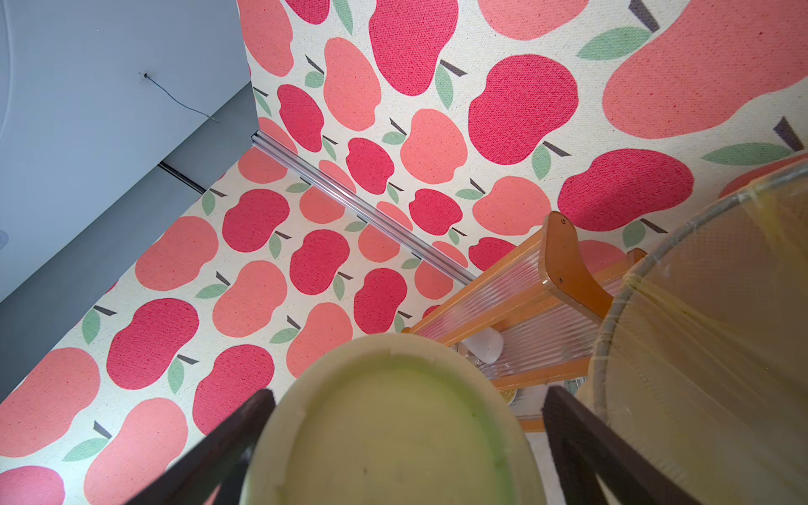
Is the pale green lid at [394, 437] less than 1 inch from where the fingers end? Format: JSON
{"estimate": true}
